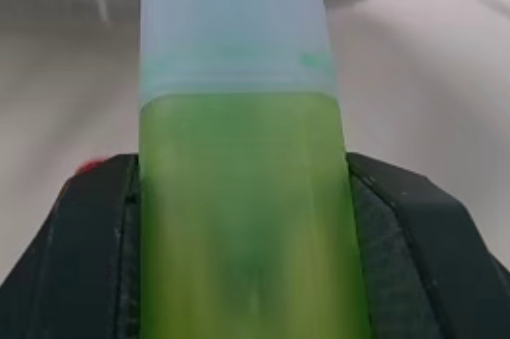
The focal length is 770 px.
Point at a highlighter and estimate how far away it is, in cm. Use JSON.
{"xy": [255, 314], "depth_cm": 7.9}
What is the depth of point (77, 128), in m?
0.239
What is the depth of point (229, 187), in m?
0.086
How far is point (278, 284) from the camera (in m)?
0.080
